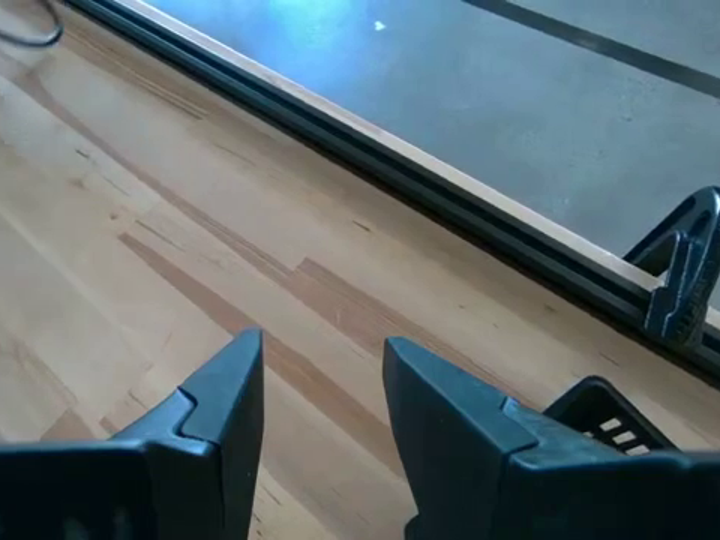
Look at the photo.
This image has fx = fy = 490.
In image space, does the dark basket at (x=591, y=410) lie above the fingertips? No.
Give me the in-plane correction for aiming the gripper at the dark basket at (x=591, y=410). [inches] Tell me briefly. 5.0 in right and 3.2 in down should do it.
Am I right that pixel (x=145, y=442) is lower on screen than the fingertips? Yes.
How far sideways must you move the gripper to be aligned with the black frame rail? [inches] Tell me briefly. My estimate is 8.1 in right.
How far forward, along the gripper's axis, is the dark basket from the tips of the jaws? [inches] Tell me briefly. Around 3.4 in to go.
